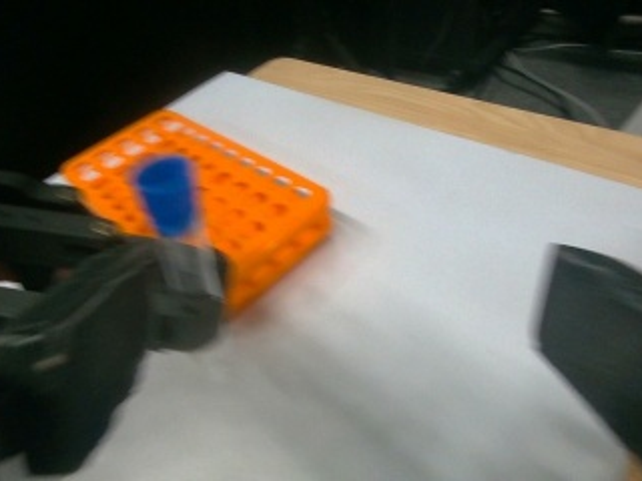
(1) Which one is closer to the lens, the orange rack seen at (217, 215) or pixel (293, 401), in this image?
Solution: pixel (293, 401)
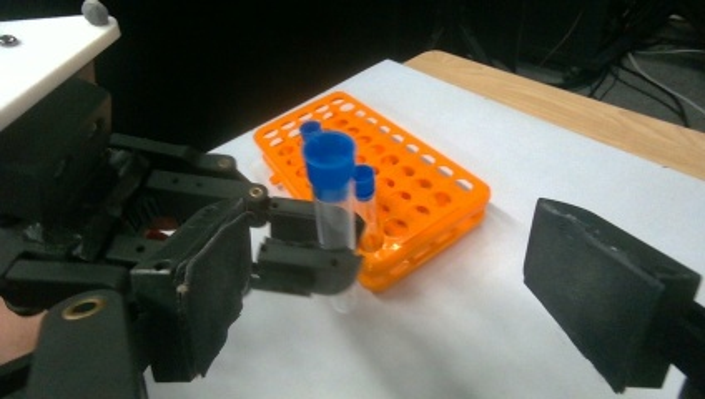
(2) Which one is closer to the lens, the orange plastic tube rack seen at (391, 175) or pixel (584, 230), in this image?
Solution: pixel (584, 230)
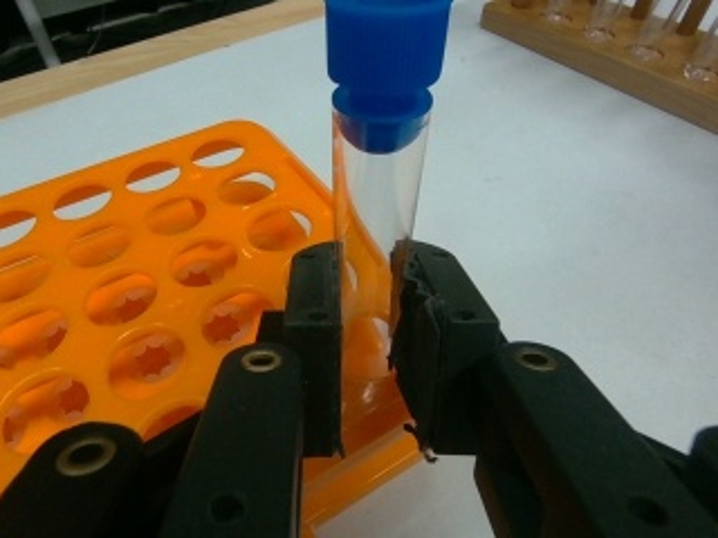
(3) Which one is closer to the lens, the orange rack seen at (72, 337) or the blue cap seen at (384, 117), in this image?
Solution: blue cap
